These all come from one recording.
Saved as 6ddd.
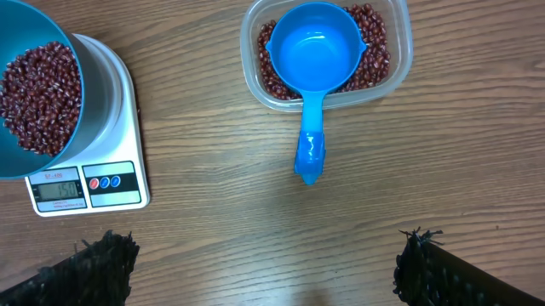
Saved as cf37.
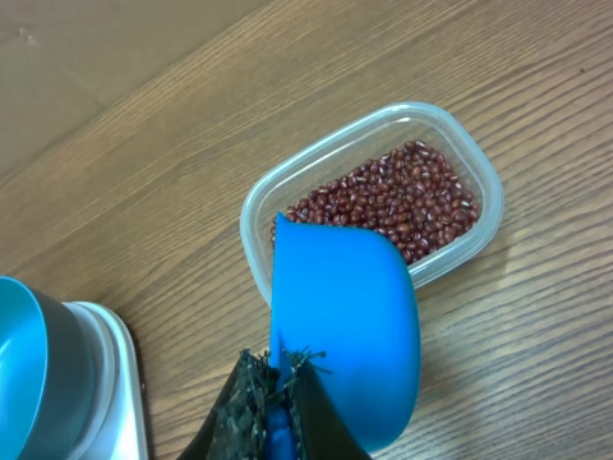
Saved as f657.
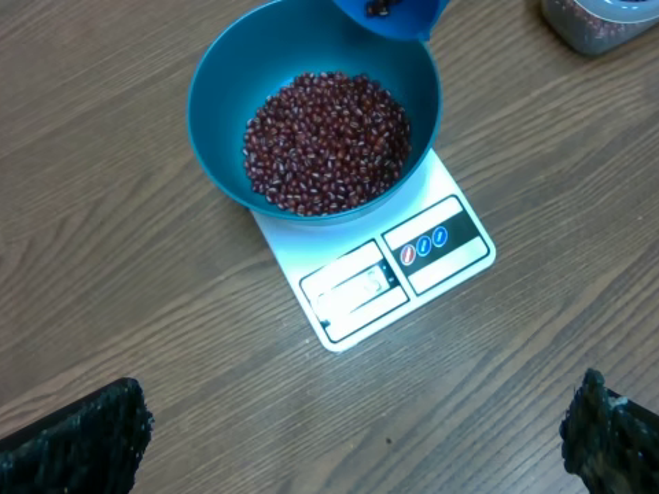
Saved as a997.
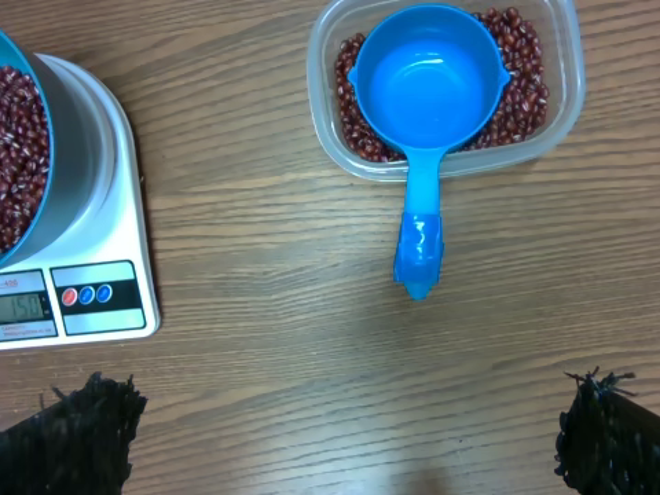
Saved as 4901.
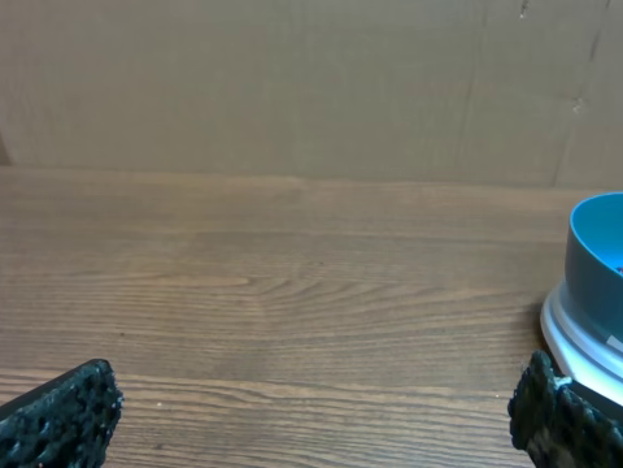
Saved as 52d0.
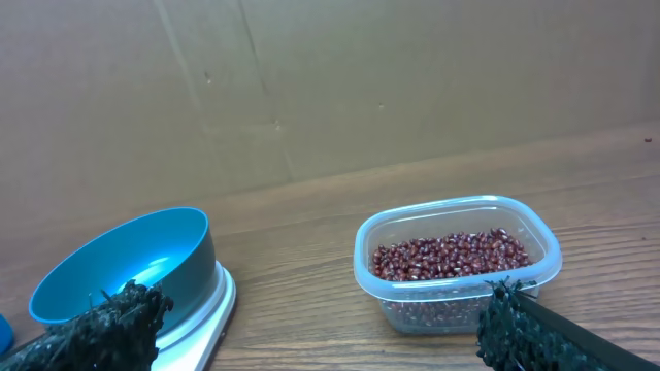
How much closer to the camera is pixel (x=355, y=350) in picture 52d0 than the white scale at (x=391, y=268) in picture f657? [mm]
47 mm
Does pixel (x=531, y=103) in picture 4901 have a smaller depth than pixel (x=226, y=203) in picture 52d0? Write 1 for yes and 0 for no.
1
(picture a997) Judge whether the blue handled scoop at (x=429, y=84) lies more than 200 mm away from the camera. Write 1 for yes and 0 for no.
1
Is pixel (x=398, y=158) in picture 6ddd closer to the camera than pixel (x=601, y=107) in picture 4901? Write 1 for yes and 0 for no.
1
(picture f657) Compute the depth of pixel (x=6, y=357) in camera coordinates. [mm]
roughly 380 mm
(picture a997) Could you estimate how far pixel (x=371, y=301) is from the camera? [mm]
roughly 343 mm
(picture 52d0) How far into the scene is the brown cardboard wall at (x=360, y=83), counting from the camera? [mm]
roughly 567 mm
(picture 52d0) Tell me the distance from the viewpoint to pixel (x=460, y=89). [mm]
roughly 551 mm
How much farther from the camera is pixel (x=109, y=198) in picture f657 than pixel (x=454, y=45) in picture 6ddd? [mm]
88 mm
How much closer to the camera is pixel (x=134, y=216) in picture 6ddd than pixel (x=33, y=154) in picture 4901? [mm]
278 mm
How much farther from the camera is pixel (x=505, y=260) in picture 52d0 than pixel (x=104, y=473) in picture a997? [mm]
196 mm
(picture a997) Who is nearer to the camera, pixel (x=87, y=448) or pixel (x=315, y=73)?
pixel (x=87, y=448)
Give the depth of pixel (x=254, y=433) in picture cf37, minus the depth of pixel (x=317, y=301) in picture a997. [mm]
-289 mm
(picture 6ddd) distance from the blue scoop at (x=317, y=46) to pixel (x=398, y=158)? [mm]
roughly 164 mm
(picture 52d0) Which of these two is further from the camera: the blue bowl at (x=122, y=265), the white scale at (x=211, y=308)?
the blue bowl
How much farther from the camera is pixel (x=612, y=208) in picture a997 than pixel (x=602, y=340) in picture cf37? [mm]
61 mm
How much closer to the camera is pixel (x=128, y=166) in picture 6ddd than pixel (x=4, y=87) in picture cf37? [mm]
117 mm
